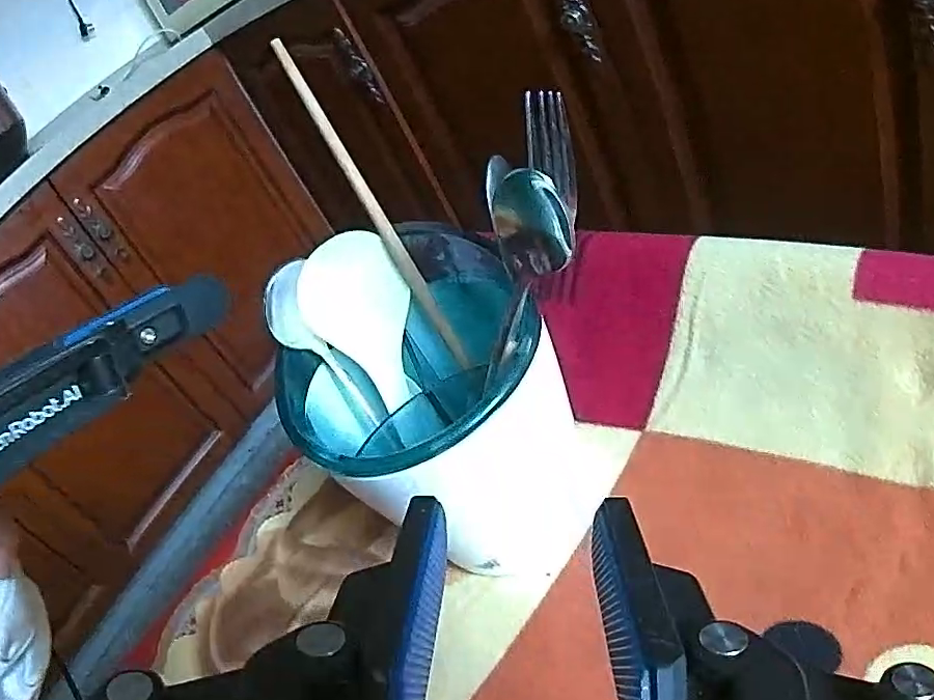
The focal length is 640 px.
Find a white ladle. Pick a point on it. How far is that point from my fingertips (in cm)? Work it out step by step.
Where the fingertips would meet: at (514, 534), depth ≈ 12.9 cm
White ladle: at (355, 297), depth ≈ 29.3 cm
Ahead = object depth − fingertip depth = 29.3 − 12.9 = 16.4 cm
Right of the fingertips ≈ -7.3 cm
Down from the fingertips ≈ -6.5 cm
Distance = √(ahead² + right² + down²) = √(16.4² + (-7.3)² + (-6.5)²) = 19.1 cm
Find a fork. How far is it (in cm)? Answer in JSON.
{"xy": [556, 133], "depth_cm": 20.2}
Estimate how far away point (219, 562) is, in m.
0.41
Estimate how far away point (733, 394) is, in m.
0.32
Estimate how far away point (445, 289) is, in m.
0.31
